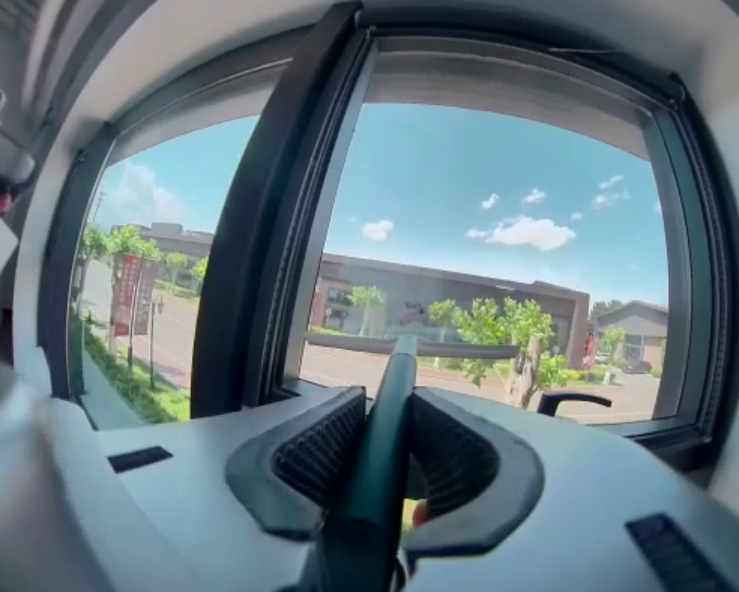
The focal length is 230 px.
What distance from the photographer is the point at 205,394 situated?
28.4cm

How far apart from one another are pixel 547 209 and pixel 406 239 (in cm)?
26.6

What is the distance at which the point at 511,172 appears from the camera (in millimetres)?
329

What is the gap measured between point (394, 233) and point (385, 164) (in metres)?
0.14

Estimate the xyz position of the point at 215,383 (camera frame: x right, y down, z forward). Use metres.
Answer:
(-0.215, 0.125, 0.282)

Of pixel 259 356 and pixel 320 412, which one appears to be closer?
pixel 320 412

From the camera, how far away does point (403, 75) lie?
372mm

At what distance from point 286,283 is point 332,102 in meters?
0.30

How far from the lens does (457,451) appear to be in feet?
0.24

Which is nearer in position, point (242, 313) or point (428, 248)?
point (242, 313)

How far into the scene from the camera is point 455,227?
0.35 meters

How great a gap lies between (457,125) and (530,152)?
0.15 meters

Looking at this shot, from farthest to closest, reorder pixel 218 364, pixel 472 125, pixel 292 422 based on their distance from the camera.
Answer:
pixel 472 125 > pixel 218 364 > pixel 292 422

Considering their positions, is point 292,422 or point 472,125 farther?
point 472,125

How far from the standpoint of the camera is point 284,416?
0.07 meters

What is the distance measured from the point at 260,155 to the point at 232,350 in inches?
11.01

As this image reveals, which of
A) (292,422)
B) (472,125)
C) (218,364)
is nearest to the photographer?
(292,422)

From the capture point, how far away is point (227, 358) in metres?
0.28

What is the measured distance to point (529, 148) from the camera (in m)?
0.32

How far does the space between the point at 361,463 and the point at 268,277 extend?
27.1cm

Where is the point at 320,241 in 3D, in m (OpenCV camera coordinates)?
(-0.079, -0.086, 0.353)

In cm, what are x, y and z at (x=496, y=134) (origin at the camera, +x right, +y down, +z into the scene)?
(24.0, -30.8, 33.3)

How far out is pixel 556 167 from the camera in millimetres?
307
